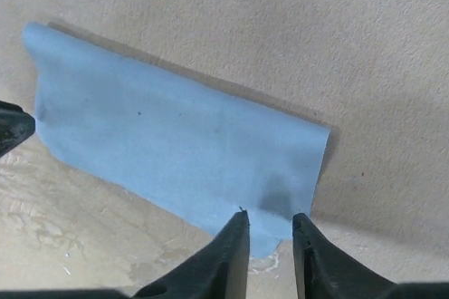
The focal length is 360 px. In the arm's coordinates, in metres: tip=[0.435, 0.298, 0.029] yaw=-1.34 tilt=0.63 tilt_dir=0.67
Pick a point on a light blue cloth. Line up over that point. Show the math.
Light blue cloth: at (205, 152)
Spot straight below the gripper: (278, 207)
Gap right in the image ≈ -0.034 m
Gap up in the image ≈ 0.023 m
Image right, in the arm's axes = (cos(yaw), sin(yaw)) = (cos(-1.34), sin(-1.34)) = (0.229, -0.973)
Image up, in the arm's axes = (-sin(yaw), cos(yaw)) = (0.973, 0.229)
Move = gap right × image right + gap up × image up = -0.034 × (0.229, -0.973) + 0.023 × (0.973, 0.229) = (0.015, 0.038) m
New position = tip + move = (0.435, 0.298) + (0.015, 0.038) = (0.450, 0.336) m
Distance to move = √(0.015² + 0.038²) = 0.041 m
Lined up to begin with (within 0.02 m)? 0.041 ≥ 0.02, so no
